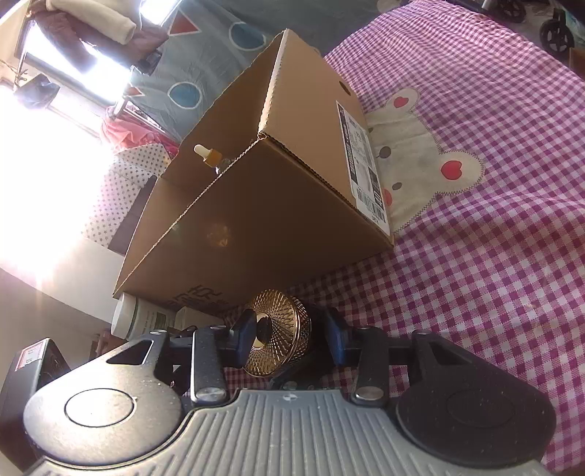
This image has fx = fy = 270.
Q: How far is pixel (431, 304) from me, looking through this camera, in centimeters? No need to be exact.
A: 13
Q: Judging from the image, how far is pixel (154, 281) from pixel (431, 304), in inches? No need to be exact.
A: 8
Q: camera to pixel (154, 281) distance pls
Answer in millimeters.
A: 219
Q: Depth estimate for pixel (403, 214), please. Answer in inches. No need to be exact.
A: 7
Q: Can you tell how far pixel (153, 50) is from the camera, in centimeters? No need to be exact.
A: 86
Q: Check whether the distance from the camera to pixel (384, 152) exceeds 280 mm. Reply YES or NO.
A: NO
